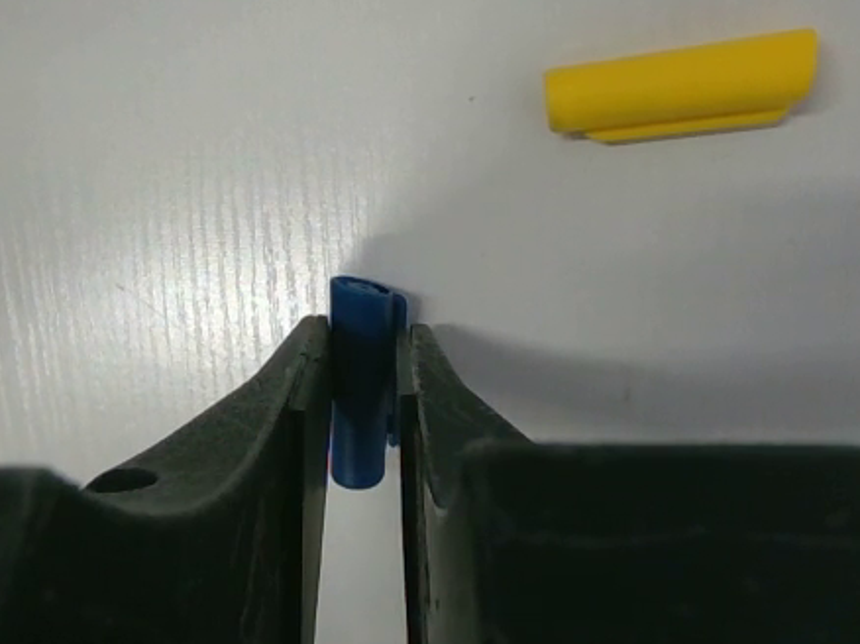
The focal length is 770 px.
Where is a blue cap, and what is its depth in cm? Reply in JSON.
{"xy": [366, 313], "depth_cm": 14.3}
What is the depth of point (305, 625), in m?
0.102
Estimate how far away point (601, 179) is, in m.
0.139
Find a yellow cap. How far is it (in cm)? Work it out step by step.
Pixel: (735, 83)
Edges: (548, 114), (814, 72)
Size in the image = sqrt((814 - 548)**2 + (114 - 72)**2) = 269 px
True size ~ 4.1 cm
Depth = focal length * true size / size in the image = 770 * 4.1 / 269 = 11.7 cm
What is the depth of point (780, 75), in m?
0.119
